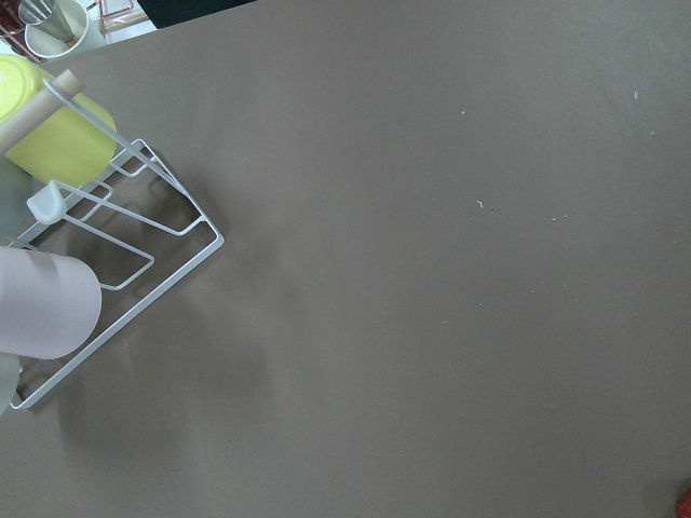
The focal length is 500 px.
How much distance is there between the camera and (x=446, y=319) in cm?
41.0

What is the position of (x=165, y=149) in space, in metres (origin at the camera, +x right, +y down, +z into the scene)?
(-0.172, -0.108, 0.480)

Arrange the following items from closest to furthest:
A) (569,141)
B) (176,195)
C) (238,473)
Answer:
(238,473), (569,141), (176,195)

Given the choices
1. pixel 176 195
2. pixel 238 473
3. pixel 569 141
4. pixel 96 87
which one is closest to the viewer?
pixel 238 473

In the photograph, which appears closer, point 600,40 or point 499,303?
point 499,303

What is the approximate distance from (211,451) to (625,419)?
32.5 cm

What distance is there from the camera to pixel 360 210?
17.37 inches

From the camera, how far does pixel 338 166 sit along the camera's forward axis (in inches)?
17.85

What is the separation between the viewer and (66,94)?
11.77 inches

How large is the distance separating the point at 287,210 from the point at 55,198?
0.638 ft

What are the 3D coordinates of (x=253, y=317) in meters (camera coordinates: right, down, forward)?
(-0.080, 0.048, 0.432)

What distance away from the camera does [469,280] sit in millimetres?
415

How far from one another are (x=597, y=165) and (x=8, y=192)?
1.536ft

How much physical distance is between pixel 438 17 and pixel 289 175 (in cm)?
20.7

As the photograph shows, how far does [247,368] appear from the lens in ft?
1.386

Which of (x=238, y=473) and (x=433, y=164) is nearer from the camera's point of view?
(x=238, y=473)

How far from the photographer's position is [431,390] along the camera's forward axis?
40.0 cm

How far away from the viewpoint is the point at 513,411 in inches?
15.28

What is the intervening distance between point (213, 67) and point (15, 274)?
0.287 m

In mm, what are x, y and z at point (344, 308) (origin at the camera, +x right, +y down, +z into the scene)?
(-1, 39, 423)

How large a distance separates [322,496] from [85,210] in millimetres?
335

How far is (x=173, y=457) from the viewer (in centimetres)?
41.4

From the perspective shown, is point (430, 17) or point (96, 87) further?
point (96, 87)
